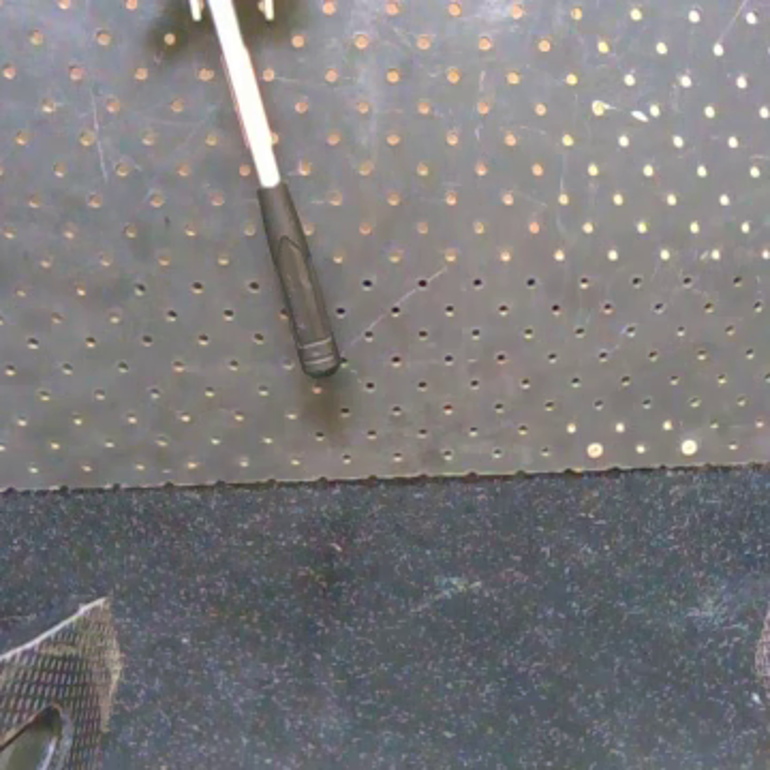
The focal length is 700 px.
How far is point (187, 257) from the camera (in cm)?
31.1
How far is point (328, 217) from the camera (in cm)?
30.9
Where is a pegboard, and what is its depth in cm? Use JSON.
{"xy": [709, 227], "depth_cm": 32.5}
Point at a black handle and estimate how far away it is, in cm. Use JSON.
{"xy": [319, 353], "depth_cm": 31.5}
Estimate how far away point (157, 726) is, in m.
0.244
